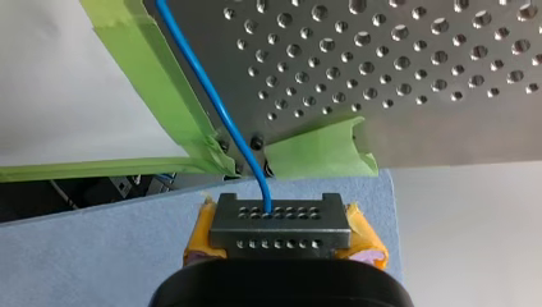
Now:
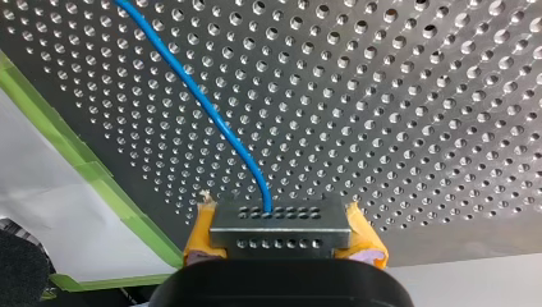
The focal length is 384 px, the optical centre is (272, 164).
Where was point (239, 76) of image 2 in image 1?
out of view
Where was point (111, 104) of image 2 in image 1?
out of view
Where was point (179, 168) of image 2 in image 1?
out of view
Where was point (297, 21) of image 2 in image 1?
out of view
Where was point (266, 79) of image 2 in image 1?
out of view
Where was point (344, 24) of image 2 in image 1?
out of view
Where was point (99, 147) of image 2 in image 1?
out of view
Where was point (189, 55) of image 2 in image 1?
out of view
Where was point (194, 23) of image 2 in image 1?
out of view
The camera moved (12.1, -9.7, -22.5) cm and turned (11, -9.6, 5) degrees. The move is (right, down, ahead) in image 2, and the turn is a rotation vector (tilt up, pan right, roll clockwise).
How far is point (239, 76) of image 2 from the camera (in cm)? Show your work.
Match in image 1: out of view, so can't triangulate
Depth ≈ 31.5 cm
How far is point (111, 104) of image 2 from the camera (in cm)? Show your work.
Match in image 1: out of view, so can't triangulate
Depth ≈ 36.5 cm
